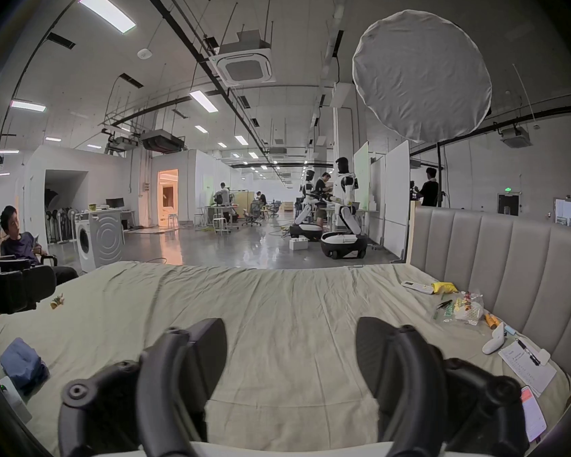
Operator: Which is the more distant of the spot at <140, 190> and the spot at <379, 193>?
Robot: The spot at <140, 190>
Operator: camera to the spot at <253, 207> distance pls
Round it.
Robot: 6.6 metres
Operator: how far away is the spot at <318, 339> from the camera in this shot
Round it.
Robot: 0.4 metres
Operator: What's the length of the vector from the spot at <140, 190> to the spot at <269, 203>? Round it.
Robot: 5.0 metres
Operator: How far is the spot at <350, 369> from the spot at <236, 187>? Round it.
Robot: 7.4 metres
